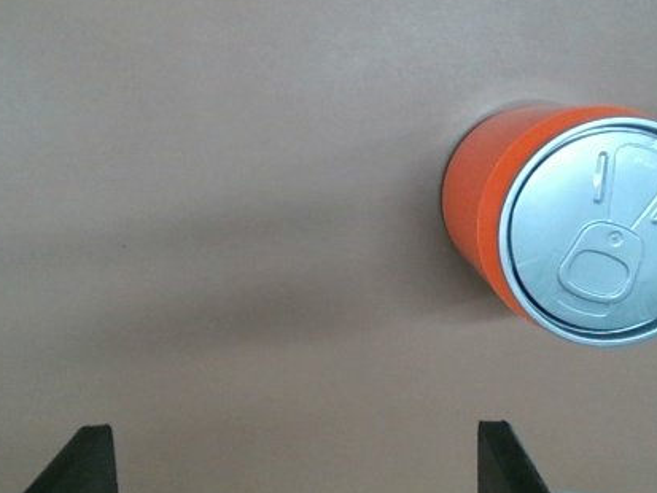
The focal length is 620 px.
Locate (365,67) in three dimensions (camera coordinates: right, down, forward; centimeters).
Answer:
(3.7, -18.1, 61.2)

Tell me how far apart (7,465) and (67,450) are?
645 millimetres

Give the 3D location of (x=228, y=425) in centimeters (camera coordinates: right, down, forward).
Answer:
(-11.3, 20.2, 71.3)

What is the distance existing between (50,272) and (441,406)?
45.6 centimetres

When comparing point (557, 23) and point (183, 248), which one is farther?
point (183, 248)

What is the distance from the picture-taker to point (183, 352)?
2.276 feet

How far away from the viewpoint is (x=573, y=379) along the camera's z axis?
68.1cm

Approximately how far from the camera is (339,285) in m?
0.668

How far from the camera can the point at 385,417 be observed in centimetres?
70.1

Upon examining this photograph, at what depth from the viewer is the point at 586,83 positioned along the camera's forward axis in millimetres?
606

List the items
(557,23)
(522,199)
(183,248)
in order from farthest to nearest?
1. (183,248)
2. (557,23)
3. (522,199)

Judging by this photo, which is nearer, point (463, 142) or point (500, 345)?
point (463, 142)

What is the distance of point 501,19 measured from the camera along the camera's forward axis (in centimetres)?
59.6

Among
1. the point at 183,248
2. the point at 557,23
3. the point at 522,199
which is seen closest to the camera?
the point at 522,199

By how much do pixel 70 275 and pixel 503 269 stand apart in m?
0.470

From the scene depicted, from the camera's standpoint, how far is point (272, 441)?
0.715 m

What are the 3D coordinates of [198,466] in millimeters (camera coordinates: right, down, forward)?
(-150, 253, 727)

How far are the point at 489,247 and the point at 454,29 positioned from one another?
0.257 metres

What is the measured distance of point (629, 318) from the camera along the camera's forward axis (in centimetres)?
45.3

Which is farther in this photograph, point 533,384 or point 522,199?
point 533,384

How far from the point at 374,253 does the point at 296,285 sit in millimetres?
91

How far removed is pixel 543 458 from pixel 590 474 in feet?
0.192

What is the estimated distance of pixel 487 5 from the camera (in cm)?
59.3
